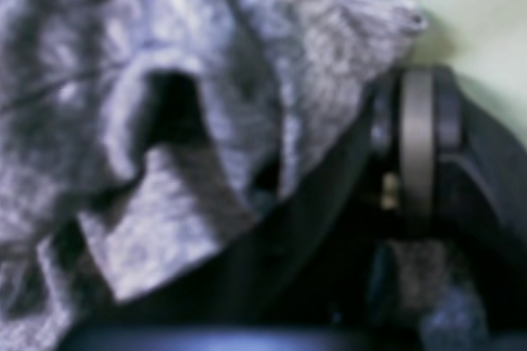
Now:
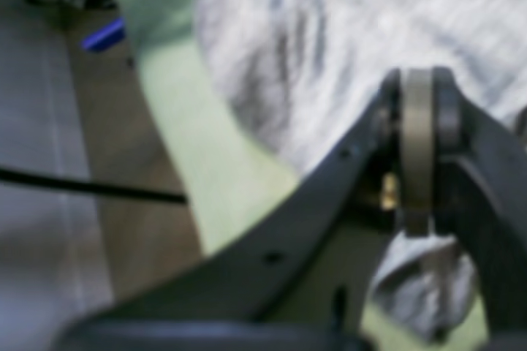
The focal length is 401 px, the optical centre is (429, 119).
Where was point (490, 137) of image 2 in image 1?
on the gripper
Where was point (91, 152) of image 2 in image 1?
out of view
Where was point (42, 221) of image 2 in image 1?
out of view
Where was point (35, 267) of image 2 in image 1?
out of view
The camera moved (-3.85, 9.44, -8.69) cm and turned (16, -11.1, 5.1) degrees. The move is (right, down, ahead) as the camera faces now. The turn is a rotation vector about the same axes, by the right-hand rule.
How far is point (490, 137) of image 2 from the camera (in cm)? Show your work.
Same point in image 1: it moves with the camera, so can't triangulate
Depth by eye ≈ 8.9 cm
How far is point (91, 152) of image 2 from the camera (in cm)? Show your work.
Same point in image 1: out of view, so can't triangulate
Depth by eye ≈ 153.3 cm
